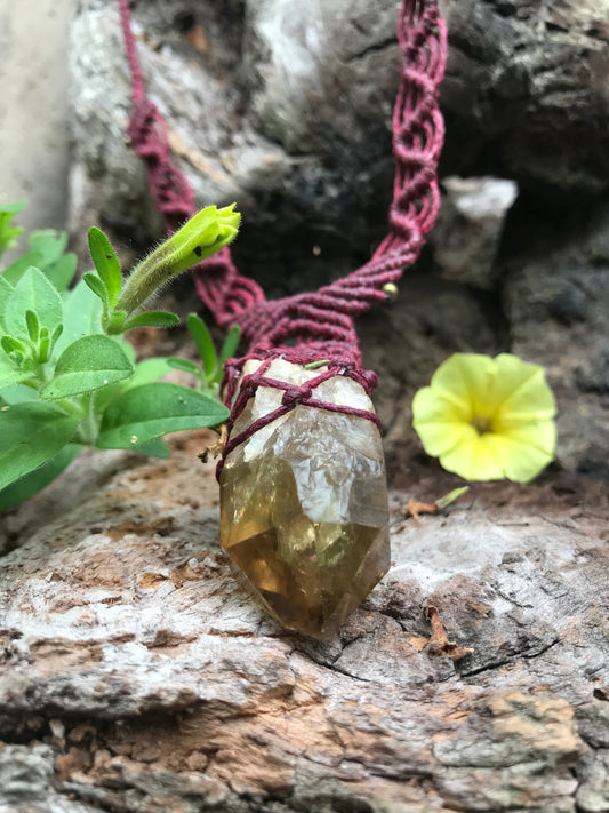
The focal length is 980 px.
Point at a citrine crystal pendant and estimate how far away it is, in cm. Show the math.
Location: (307, 503)
Opposite edges: (301, 366), (314, 636)
Size in the image = √((314 − 301)² + (636 − 366)²) = 270 px
Physical size ≈ 4.5 cm
Depth = focal length × physical size ÷ size in the image = 980 × 4.5 ÷ 270 = 16.3 cm
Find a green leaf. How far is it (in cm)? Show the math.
Location: (155, 414)
Opposite edges: (101, 425), (224, 406)
Size in the image = √((224 − 101)² + (425 − 406)²) = 124 px
Physical size ≈ 2.3 cm
Depth = focal length × physical size ÷ size in the image = 980 × 2.3 ÷ 124 = 18.2 cm
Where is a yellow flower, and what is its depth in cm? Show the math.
Location: (488, 417)
Opposite edges: (416, 395), (555, 439)
Size in the image = √((555 − 416)² + (439 − 395)²) = 146 px
Physical size ≈ 3.4 cm
Depth = focal length × physical size ÷ size in the image = 980 × 3.4 ÷ 146 = 22.8 cm
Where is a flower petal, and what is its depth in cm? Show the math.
Location: (522, 454)
Opposite edges: (496, 455), (553, 453)
Size in the image = √((553 − 496)² + (455 − 453)²) = 57 px
Physical size ≈ 1.3 cm
Depth = focal length × physical size ÷ size in the image = 980 × 1.3 ÷ 57 = 22.4 cm
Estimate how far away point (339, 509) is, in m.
0.162
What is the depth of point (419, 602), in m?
0.175
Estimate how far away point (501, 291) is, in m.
0.261
